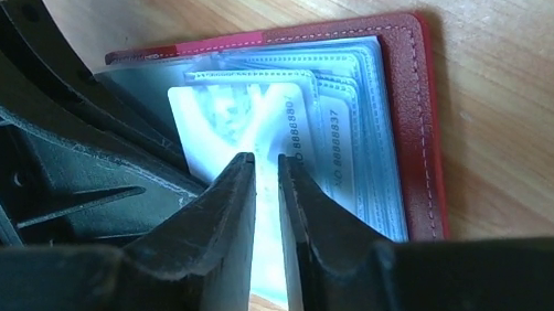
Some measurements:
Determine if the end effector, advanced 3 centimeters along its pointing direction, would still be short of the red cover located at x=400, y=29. no
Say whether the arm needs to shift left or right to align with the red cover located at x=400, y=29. right
